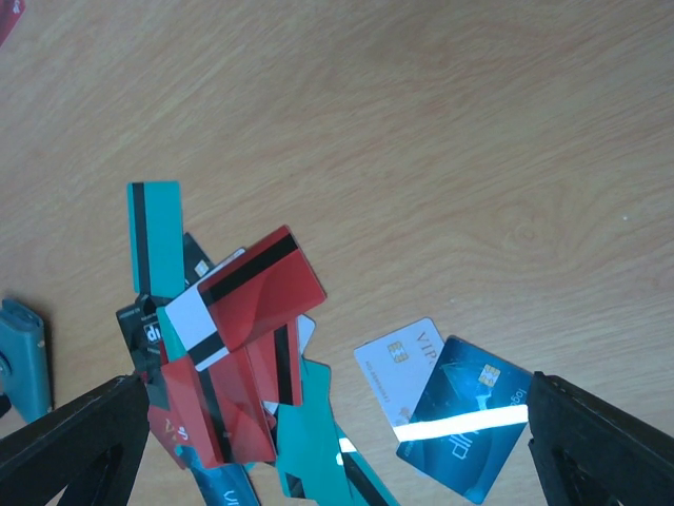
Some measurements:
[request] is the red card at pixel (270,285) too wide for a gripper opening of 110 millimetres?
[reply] no
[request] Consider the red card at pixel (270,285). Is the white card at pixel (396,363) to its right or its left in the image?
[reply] right
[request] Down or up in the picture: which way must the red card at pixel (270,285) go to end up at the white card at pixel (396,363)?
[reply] down
